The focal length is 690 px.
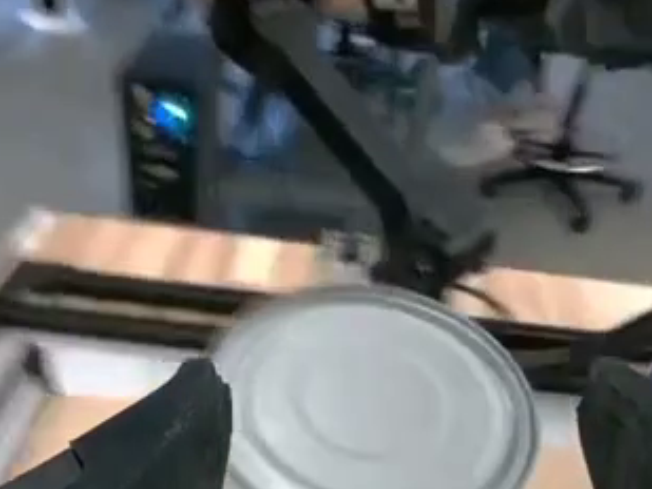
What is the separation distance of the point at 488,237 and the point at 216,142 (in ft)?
5.290

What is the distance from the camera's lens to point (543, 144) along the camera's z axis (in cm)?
265.3

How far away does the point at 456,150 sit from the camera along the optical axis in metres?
2.609

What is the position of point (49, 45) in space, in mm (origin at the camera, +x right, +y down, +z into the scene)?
(-1364, -982, 3440)

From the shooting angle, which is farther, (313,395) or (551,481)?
(551,481)

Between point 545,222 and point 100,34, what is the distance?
2.517 meters

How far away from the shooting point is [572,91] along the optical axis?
2565 mm

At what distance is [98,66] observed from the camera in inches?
128.63

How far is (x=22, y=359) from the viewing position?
0.585 m

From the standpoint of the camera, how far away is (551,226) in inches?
92.73

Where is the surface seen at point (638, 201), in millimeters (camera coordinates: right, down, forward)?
(1192, -163, 2583)

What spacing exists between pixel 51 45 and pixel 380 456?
12.124ft

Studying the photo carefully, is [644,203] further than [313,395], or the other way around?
[644,203]

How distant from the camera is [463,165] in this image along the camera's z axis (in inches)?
99.22

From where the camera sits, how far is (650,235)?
2.392m

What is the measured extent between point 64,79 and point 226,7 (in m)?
2.809

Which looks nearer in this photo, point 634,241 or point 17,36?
point 634,241

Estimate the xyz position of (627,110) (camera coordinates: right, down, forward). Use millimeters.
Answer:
(1470, -649, 3314)

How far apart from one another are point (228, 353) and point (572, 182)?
259.0 centimetres

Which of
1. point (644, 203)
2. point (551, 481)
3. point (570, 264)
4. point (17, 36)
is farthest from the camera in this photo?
point (17, 36)

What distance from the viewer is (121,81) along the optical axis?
2049 mm

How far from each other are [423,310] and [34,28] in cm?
391.1

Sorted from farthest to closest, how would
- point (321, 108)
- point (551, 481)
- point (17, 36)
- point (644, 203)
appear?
point (17, 36), point (644, 203), point (321, 108), point (551, 481)
